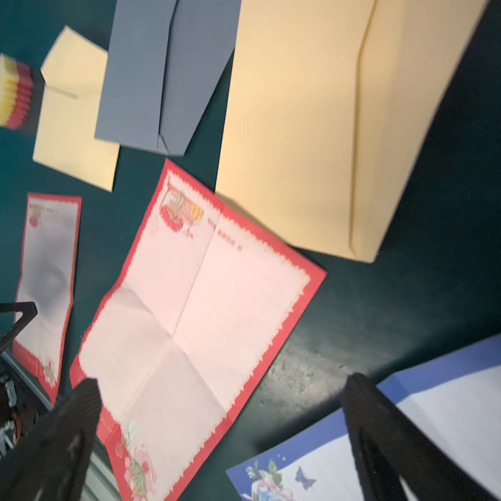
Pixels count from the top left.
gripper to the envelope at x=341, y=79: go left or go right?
right
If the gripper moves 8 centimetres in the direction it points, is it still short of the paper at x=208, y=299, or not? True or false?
true
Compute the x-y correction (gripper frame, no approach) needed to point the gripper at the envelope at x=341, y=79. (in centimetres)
right: 7.8 centimetres, then up: 9.1 centimetres
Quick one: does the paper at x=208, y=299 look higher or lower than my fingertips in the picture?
higher
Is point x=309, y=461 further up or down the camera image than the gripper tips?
down
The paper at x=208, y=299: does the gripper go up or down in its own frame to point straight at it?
down
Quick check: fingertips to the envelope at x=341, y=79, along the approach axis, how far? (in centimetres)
13.3 centimetres
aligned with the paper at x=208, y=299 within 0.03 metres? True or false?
false
